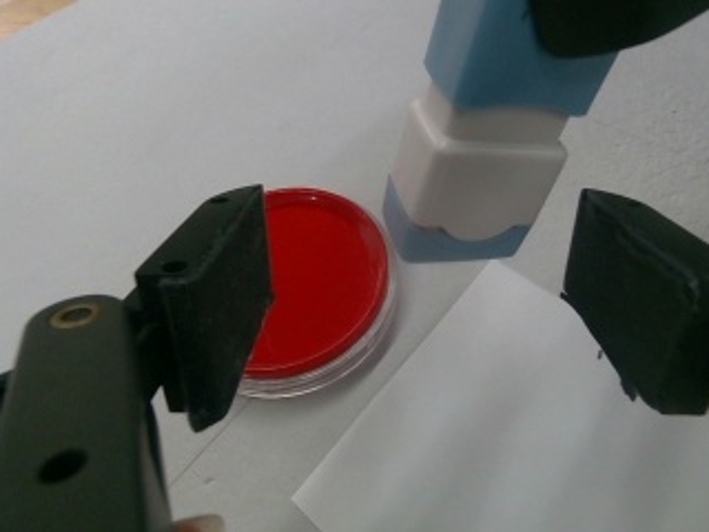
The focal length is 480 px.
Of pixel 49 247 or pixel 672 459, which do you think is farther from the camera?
pixel 49 247

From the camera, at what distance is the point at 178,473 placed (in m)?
0.149

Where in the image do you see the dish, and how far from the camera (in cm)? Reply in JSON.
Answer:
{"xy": [320, 284], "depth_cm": 16.6}

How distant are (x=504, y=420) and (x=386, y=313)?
1.95 inches

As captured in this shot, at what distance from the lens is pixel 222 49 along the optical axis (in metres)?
0.278

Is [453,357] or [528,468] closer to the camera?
[528,468]

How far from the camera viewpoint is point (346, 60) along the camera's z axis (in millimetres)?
258

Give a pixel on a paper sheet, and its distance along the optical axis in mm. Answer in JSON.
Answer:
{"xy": [492, 408], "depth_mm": 147}

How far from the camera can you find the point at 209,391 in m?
0.084

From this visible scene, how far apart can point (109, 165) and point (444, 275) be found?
167 millimetres

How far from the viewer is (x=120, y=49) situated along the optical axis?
29.1 centimetres

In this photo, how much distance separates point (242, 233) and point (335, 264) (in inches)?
2.91

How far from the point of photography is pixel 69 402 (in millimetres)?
60

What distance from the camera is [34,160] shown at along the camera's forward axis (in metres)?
0.243

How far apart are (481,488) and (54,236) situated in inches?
7.75

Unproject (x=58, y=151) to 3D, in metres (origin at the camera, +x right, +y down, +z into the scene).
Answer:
(-0.144, -0.056, 0.244)

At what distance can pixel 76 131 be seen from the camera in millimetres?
252

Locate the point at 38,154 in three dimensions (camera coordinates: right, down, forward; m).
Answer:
(-0.154, -0.055, 0.246)

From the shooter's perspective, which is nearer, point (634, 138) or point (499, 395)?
point (499, 395)
